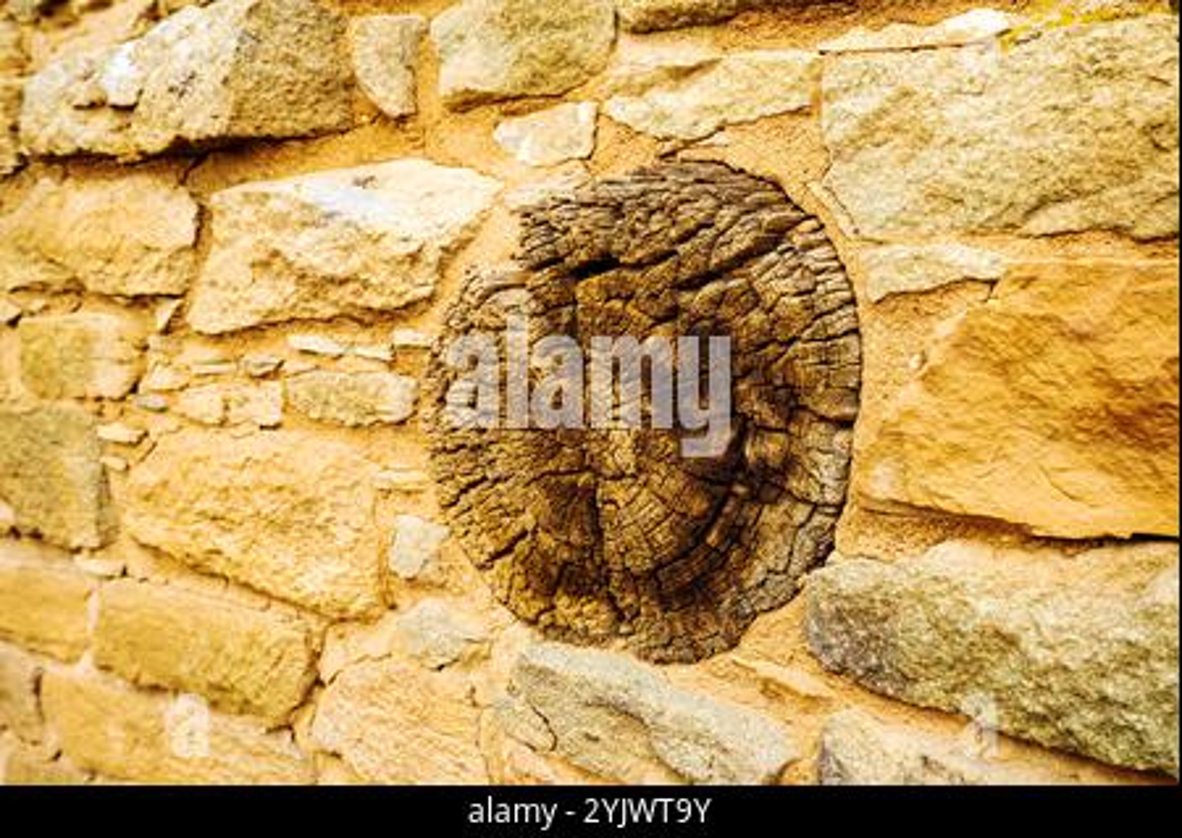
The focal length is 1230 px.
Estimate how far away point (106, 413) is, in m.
0.99
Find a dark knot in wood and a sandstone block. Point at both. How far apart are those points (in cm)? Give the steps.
Dark knot in wood: at (642, 484), depth ~ 72.5 cm
Sandstone block: at (334, 242), depth ~ 83.5 cm
Offset across the image ~ 25.8 cm
Depth offset = 83.5 - 72.5 = 11.0 cm
Distance = sqrt(offset across the image**2 + depth offset**2) = sqrt(25.8**2 + 11.0**2) = 28.0 cm
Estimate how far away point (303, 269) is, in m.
0.85
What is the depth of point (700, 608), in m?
0.72
